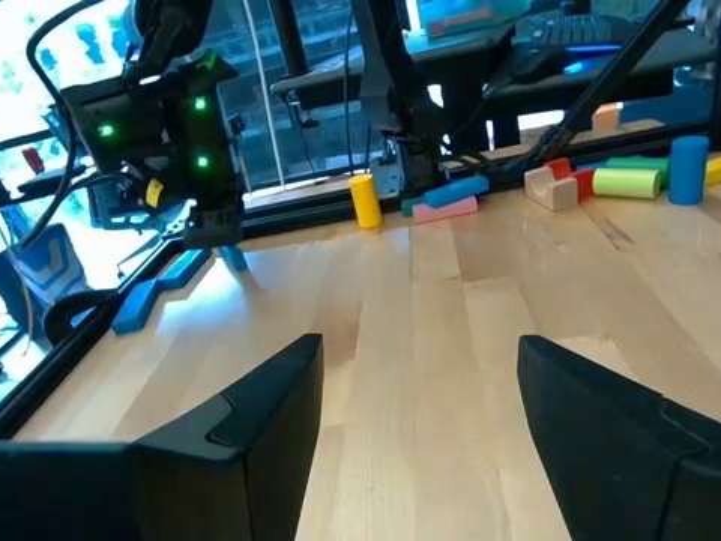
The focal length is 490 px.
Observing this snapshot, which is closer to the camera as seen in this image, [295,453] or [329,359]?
[295,453]

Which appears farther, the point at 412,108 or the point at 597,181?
the point at 412,108

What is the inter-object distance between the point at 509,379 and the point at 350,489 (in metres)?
0.125

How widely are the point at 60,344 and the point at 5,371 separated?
226.6 centimetres

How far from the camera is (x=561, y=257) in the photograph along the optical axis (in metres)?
0.435

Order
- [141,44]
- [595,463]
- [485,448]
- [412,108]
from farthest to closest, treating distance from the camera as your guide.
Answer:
[412,108]
[141,44]
[485,448]
[595,463]

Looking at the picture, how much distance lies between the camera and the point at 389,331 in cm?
39.9

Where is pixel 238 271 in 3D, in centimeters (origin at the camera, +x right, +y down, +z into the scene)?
(-14.3, 0.1, 57.3)

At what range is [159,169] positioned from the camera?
19.02 inches

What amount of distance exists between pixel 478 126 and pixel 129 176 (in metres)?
0.628

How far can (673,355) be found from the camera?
0.993 feet

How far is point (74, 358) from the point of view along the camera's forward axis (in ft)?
1.547

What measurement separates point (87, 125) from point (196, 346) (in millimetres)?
211

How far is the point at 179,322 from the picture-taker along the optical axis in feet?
1.632

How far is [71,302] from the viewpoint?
53.2 centimetres

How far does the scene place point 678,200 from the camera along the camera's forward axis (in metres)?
0.466

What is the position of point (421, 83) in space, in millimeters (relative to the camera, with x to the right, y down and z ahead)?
(73, -224, 583)

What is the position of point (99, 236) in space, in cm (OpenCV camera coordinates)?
(-150.2, -19.5, 280.5)

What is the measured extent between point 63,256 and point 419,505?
288.4 centimetres

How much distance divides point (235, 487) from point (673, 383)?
1.005 feet

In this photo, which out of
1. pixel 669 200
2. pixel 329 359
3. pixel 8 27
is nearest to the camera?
pixel 329 359

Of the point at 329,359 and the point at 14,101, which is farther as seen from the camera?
the point at 14,101

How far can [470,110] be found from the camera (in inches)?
35.64
